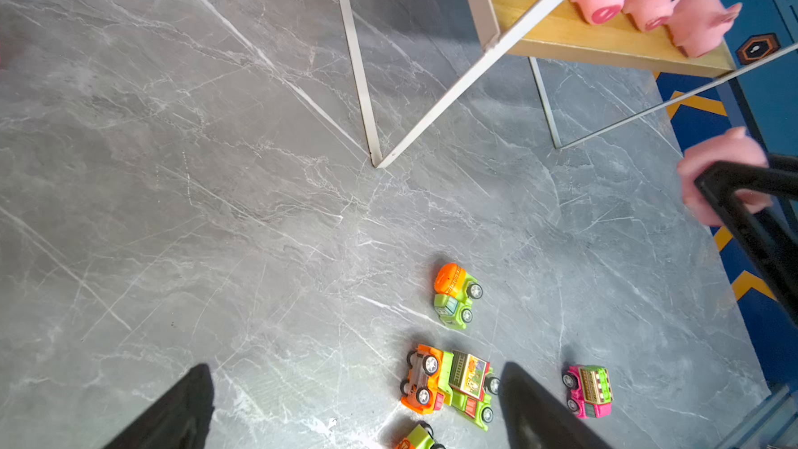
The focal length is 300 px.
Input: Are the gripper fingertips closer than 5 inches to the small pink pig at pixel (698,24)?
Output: Nope.
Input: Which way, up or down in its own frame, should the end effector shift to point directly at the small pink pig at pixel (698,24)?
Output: Up.
